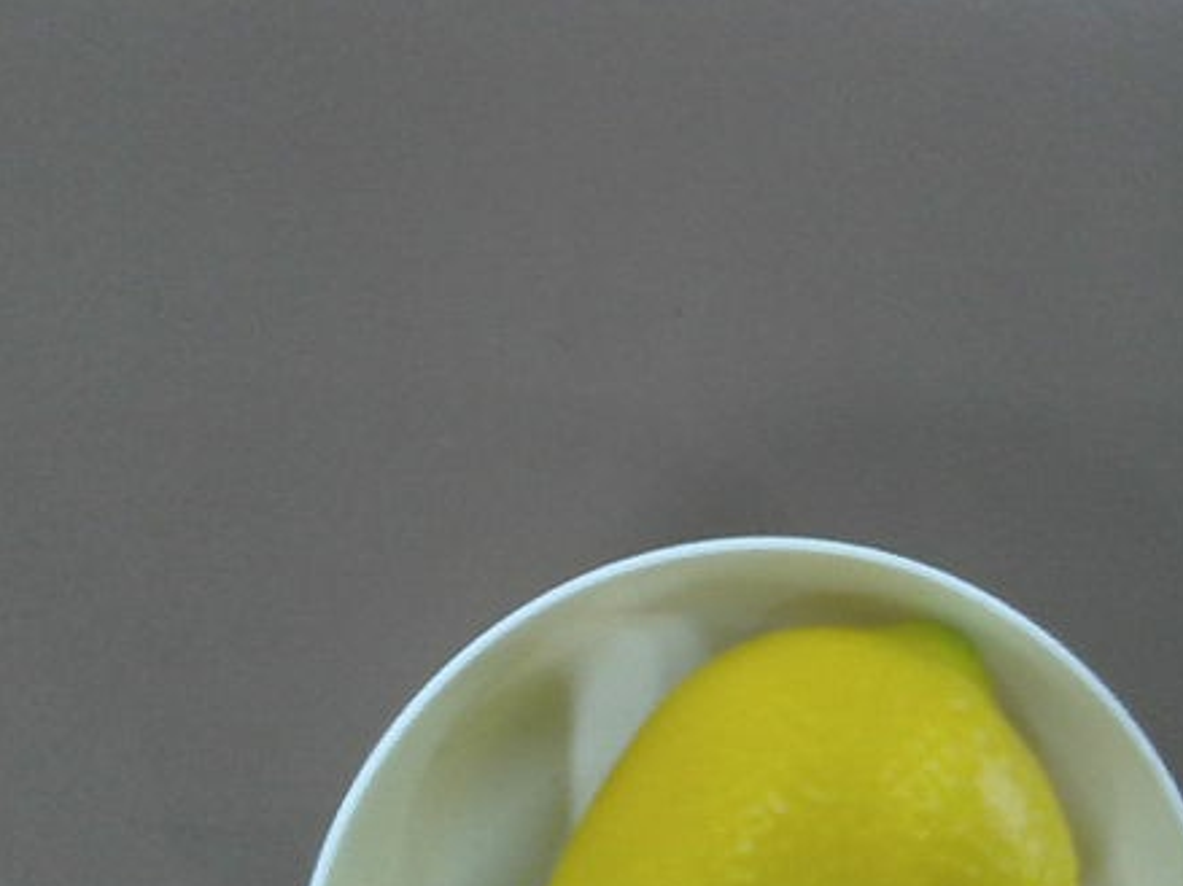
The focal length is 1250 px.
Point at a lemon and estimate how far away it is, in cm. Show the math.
Pixel: (815, 876)
Edges: (567, 848), (1071, 848)
Size in pixels = 1071 - 567 = 504 px
True size ~ 6.8 cm
Distance = focal length * true size / size in pixels = 1250 * 6.8 / 504 = 16.9 cm
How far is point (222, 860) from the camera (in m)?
0.203
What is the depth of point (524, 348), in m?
0.213
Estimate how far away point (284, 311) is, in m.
0.211
